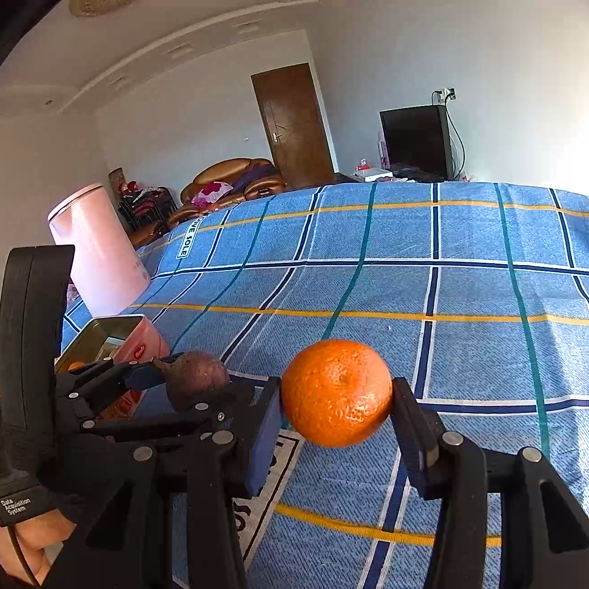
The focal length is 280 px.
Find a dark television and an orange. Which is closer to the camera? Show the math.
Dark television: at (416, 133), depth ≈ 137.3 cm
Orange: at (337, 383), depth ≈ 10.1 cm
Comparison: 10.1 < 137.3
Closer: orange
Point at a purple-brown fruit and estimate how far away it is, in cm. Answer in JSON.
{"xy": [196, 373], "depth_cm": 15.8}
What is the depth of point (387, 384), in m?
0.105
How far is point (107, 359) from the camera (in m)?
0.151
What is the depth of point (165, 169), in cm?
321.2
